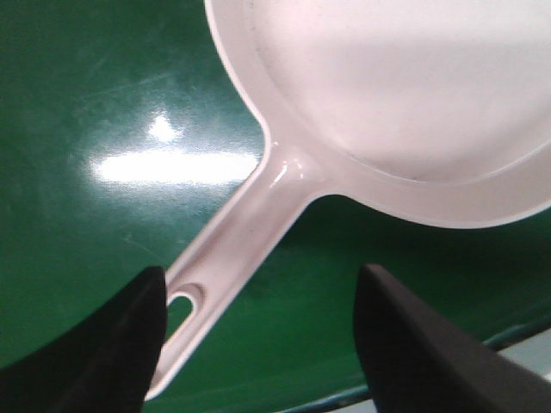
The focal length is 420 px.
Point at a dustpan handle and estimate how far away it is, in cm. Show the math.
Pixel: (220, 260)
Edges: (187, 247), (240, 289)
Size in pixels = √((240 − 187)² + (289 − 247)²) = 68 px
Actual size ≈ 2.9 cm
Distance from the camera = focal length × actual size / size in pixels = 420 × 2.9 / 68 = 17.9 cm
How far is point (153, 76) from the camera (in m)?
0.260
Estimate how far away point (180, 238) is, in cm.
27.0
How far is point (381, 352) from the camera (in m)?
0.102
